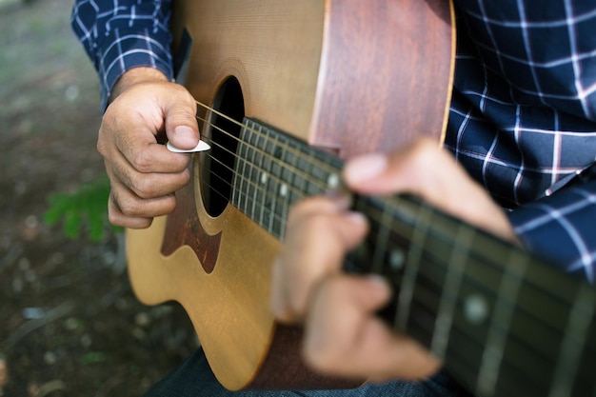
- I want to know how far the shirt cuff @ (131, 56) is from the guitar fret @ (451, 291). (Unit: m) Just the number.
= 0.370
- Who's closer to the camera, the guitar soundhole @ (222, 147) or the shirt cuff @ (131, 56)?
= guitar soundhole
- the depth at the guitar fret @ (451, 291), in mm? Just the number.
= 341
